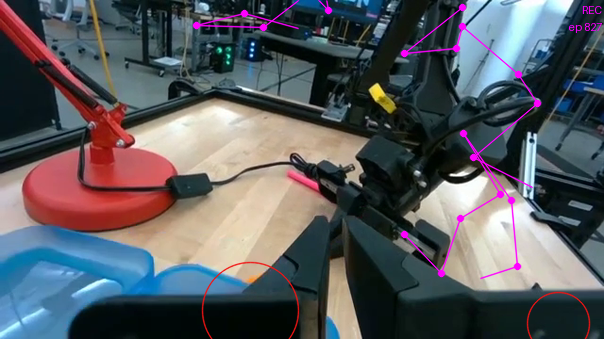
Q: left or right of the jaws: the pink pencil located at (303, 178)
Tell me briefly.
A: Going by the photo, left.
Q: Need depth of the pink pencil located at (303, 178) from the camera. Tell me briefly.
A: Its depth is about 47.7 centimetres.
